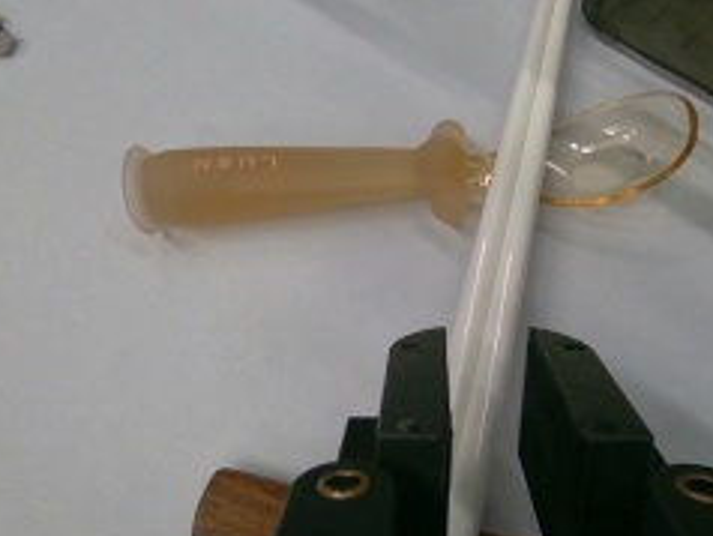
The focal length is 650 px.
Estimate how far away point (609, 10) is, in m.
0.158
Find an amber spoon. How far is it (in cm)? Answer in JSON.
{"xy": [384, 172], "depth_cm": 14.9}
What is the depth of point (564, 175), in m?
0.150
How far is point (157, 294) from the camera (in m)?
0.156
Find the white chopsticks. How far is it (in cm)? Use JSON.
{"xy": [504, 259], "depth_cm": 13.8}
